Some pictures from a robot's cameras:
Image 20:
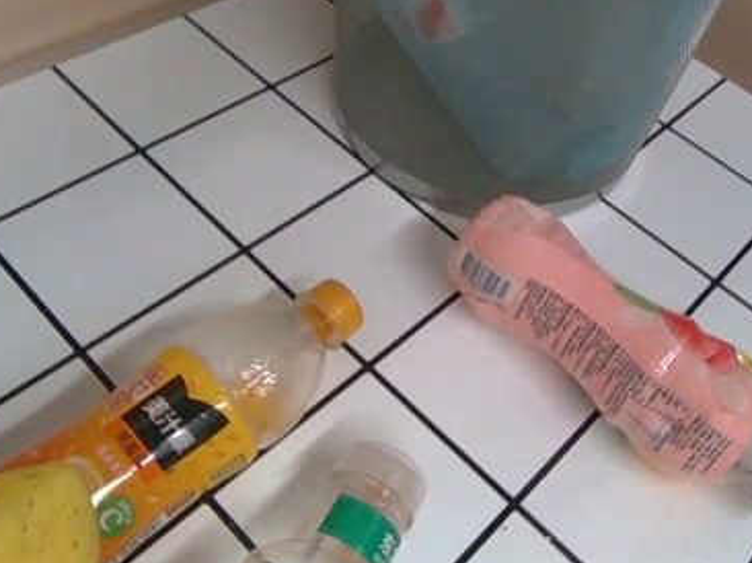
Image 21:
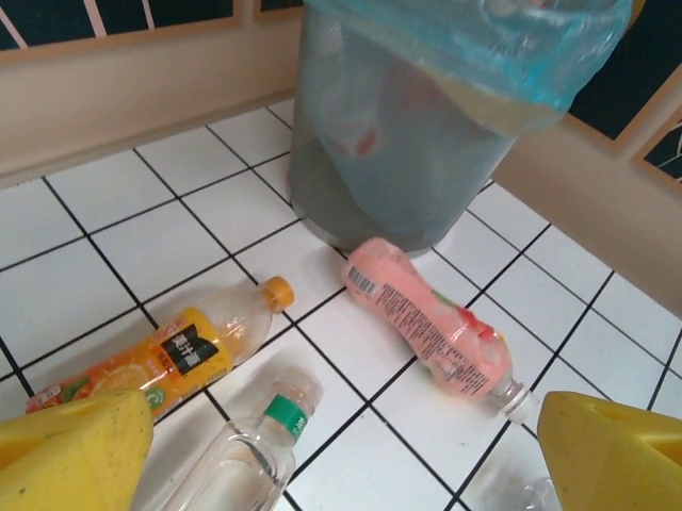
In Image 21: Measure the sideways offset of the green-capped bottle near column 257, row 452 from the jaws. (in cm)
left 6.5
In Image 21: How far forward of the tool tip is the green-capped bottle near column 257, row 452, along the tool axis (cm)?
15.4
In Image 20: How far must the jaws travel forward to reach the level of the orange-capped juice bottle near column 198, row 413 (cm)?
18.6
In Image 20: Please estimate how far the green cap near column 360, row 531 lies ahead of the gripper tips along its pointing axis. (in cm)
16.0
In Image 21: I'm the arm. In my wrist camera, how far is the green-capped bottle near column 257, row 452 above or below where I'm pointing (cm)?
down 20.7
